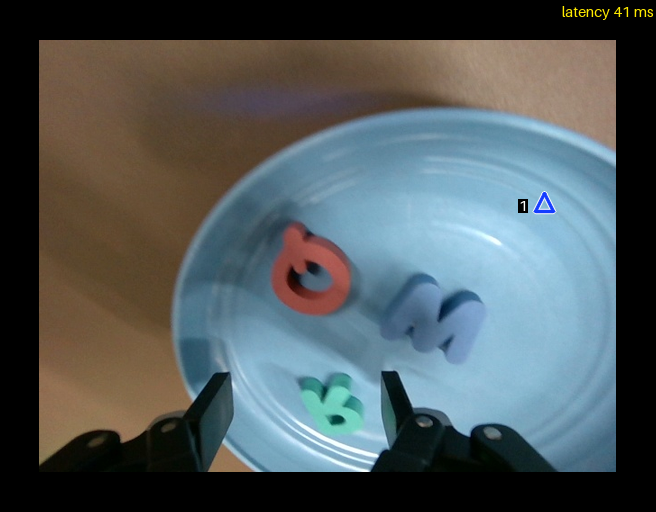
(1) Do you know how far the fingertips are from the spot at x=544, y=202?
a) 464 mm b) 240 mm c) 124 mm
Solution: c
